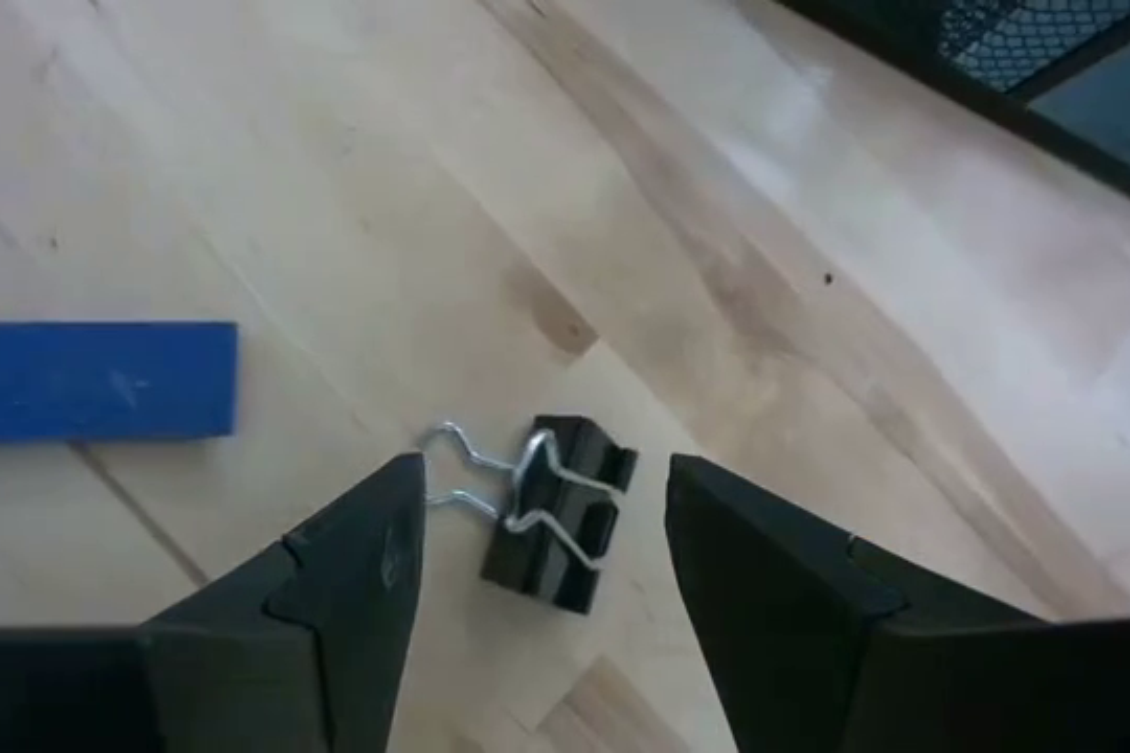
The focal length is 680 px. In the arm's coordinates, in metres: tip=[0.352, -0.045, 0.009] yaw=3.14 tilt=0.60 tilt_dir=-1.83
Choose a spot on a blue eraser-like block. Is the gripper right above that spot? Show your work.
Blue eraser-like block: at (82, 381)
Where the gripper would land: (538, 495)
Gap right in the picture: about -0.078 m
Gap up in the picture: about 0.018 m
Picture right, in the arm's axes = (cos(yaw), sin(yaw)) = (cos(3.14), sin(3.14)) = (-1.000, 0.002)
Picture up, in the arm's axes = (-sin(yaw), cos(yaw)) = (-0.002, -1.000)
Move = gap right * picture right + gap up * picture up = -0.078 * (-1.000, 0.002) + 0.018 * (-0.002, -1.000) = (0.078, -0.018) m
Target = tip + move = (0.352, -0.045) + (0.078, -0.018) = (0.430, -0.063) m
Distance to move = sqrt(0.078^2 + (-0.018)^2) = 0.080 m
Lined up (within 0.02 m)? 0.080 >= 0.02, so no
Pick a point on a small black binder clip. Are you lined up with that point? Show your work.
Small black binder clip: at (551, 532)
Where the gripper would land: (538, 495)
Gap right in the picture: about 0.002 m
Gap up in the picture: about -0.007 m
Picture right, in the arm's axes = (cos(yaw), sin(yaw)) = (cos(3.14), sin(3.14)) = (-1.000, 0.002)
Picture up, in the arm's axes = (-sin(yaw), cos(yaw)) = (-0.002, -1.000)
Move = gap right * picture right + gap up * picture up = 0.002 * (-1.000, 0.002) + (-0.007) * (-0.002, -1.000) = (-0.002, 0.007) m
Target = tip + move = (0.352, -0.045) + (-0.002, 0.007) = (0.350, -0.038) m
Distance to move = sqrt((-0.002)^2 + 0.007^2) = 0.007 m
Lined up (within 0.02 m)? 0.007 < 0.02, so yes
